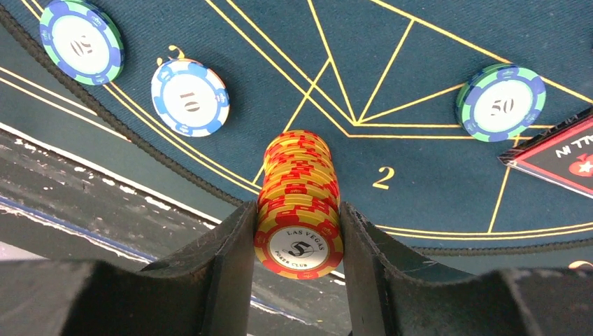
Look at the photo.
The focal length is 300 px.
[request] Find the distance between the blue-white chip at (190, 96) and the camera.
[reply] 0.16 m
[request] Planning a pinch grasp on the blue-white chip at (190, 96): how wide is it?
[reply] 0.04 m
